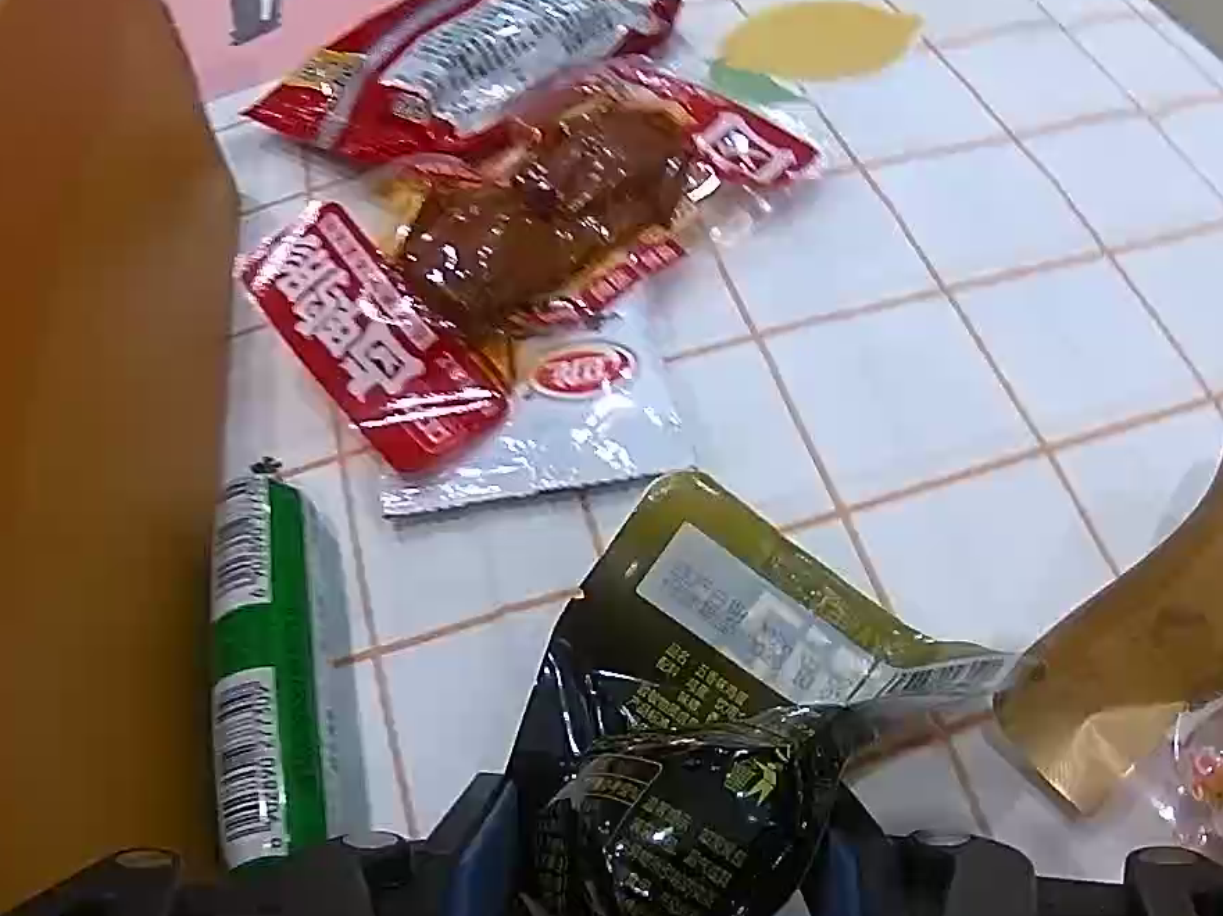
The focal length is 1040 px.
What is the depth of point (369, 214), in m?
0.258
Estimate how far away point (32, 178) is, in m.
0.139
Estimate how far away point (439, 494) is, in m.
0.205
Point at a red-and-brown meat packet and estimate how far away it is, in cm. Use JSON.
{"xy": [432, 71], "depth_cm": 24.3}
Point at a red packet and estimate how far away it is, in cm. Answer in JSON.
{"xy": [400, 378], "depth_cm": 20.8}
